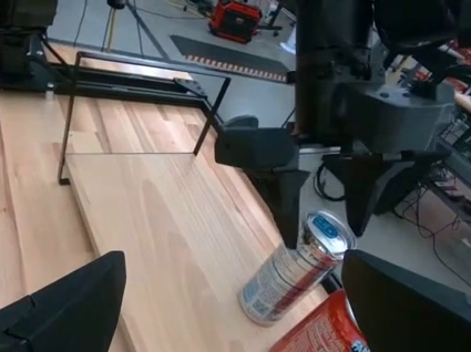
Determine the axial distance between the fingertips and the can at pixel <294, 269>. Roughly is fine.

~0.19 m

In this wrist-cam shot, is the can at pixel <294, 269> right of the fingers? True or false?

true

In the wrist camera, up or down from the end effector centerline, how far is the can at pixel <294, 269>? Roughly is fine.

down by 0.12 m

